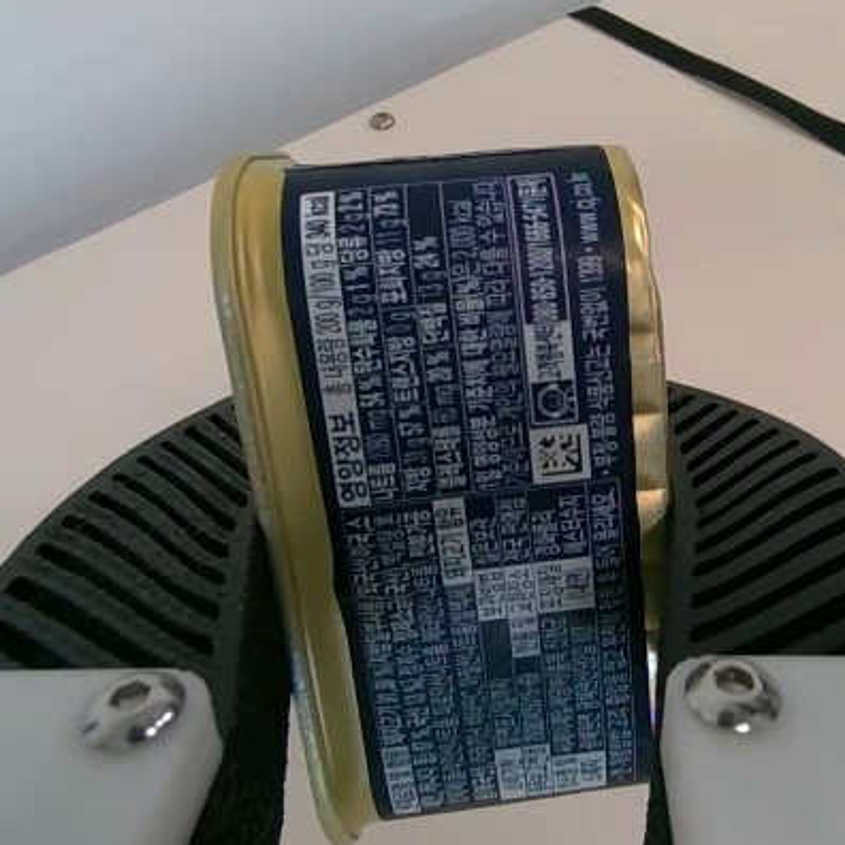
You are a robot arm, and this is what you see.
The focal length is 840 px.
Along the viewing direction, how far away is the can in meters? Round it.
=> 0.09 meters.
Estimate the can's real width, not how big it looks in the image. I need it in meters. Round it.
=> 0.05 meters.
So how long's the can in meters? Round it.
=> 0.08 meters.
